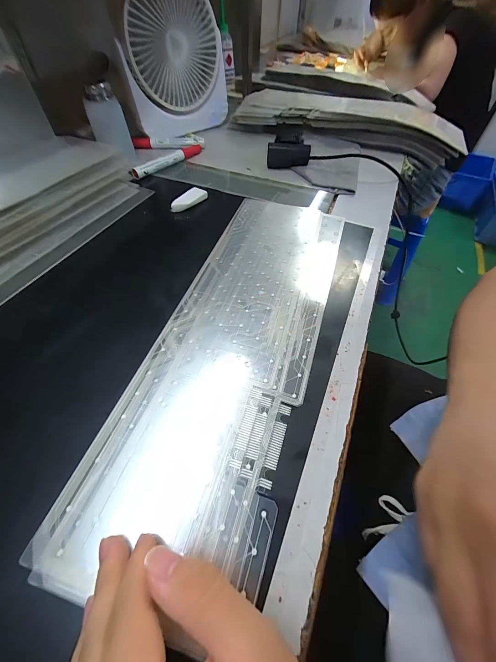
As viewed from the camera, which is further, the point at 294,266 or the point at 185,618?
the point at 294,266

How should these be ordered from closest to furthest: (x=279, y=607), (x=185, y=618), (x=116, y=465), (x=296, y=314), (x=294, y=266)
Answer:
(x=185, y=618) → (x=279, y=607) → (x=116, y=465) → (x=296, y=314) → (x=294, y=266)

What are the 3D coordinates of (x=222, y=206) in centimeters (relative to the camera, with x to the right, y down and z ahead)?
(-3.9, -19.6, 41.1)

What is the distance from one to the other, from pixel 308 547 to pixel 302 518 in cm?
1.4

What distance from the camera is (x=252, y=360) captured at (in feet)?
0.736

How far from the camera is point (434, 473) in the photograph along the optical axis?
14.8 cm

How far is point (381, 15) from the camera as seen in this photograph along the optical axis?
965 millimetres

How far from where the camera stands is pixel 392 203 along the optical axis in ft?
1.259

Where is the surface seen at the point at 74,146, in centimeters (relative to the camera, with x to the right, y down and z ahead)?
(-25.7, -27.5, 39.1)

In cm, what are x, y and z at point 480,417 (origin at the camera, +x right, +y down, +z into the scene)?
(14.2, 5.3, 16.0)

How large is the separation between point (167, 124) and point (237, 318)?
484mm

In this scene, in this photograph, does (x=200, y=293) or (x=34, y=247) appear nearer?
(x=200, y=293)

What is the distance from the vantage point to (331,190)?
1.310 feet

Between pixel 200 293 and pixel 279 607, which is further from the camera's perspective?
pixel 200 293

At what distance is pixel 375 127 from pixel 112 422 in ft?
2.038

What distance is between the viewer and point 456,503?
12.9 centimetres

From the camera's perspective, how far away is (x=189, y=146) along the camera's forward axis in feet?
1.597

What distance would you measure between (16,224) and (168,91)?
1.374ft

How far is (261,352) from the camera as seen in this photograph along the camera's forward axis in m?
0.230

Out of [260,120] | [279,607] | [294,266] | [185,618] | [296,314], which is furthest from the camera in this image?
[260,120]

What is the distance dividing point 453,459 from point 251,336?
16.0cm

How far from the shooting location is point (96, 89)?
15.07 inches

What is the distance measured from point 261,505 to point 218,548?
33mm
